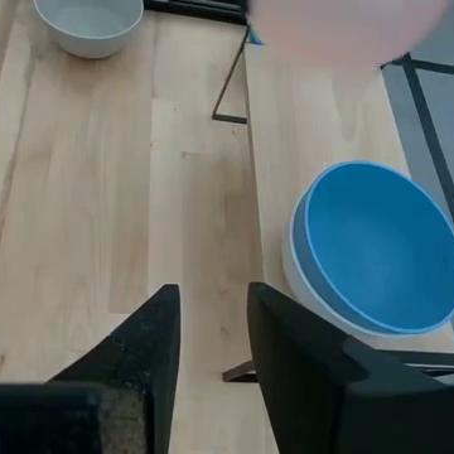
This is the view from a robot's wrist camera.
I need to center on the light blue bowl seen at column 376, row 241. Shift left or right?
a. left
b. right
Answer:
b.
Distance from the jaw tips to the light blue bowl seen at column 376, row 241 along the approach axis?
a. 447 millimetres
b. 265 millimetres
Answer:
b.
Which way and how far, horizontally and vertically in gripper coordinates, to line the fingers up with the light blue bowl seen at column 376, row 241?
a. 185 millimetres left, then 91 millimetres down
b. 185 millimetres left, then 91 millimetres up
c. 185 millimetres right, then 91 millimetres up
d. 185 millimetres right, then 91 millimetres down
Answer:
d.
